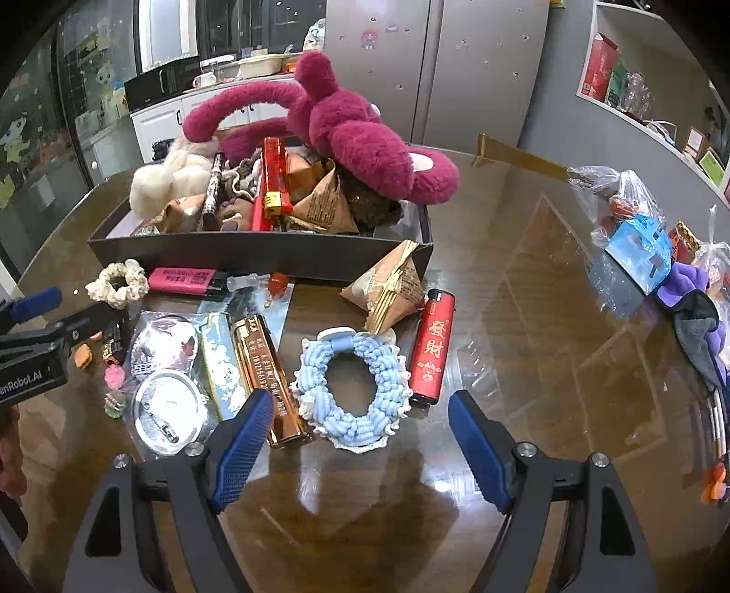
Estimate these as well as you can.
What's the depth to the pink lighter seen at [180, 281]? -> 18.2 centimetres
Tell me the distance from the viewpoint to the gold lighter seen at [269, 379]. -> 14.1 centimetres
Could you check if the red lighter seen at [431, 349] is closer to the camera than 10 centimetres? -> no
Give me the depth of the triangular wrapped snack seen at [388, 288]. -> 15.1 centimetres
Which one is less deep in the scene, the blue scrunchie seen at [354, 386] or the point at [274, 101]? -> the blue scrunchie seen at [354, 386]
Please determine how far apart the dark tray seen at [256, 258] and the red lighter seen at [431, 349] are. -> 13.0 centimetres
